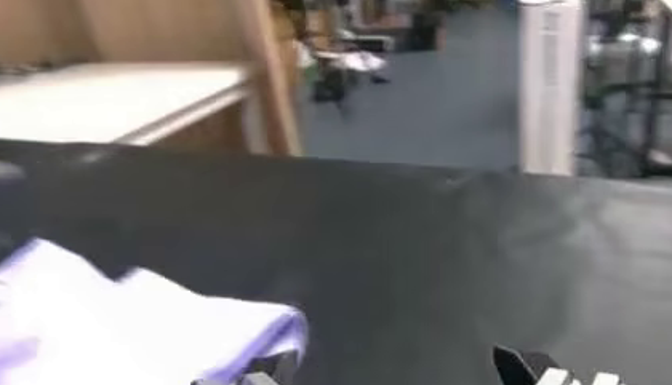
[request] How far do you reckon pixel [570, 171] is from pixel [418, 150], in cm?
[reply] 170.5 cm
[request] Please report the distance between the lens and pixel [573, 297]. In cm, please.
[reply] 37.0 cm
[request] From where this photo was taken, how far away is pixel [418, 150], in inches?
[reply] 112.5 in
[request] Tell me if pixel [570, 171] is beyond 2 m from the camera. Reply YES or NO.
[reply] NO
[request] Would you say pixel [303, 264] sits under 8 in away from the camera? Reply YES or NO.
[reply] NO
